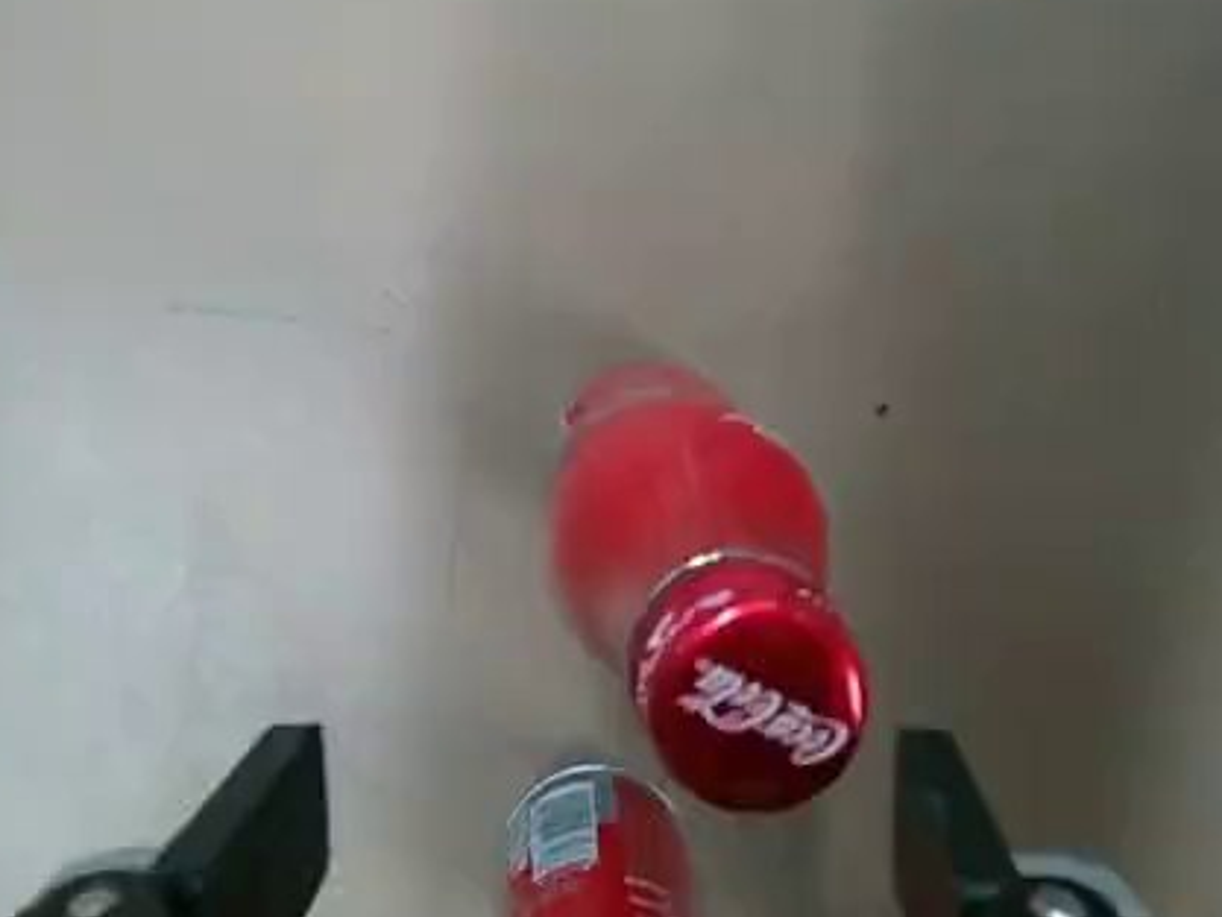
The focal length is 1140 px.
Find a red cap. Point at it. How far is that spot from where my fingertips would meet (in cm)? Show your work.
Where the fingertips would meet: pixel (616, 763), depth ≈ 15.6 cm
Red cap: pixel (745, 663), depth ≈ 13.7 cm
Ahead = object depth - fingertip depth = 13.7 - 15.6 = -1.9 cm
Right of the fingertips ≈ 1.7 cm
Down from the fingertips ≈ -1.8 cm
Straight-line distance = √(ahead² + right² + down²) = √((-1.9)² + 1.7² + (-1.8)²) = 3.1 cm
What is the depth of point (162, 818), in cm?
31.3
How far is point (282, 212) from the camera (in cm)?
29.8
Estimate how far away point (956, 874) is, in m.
0.108
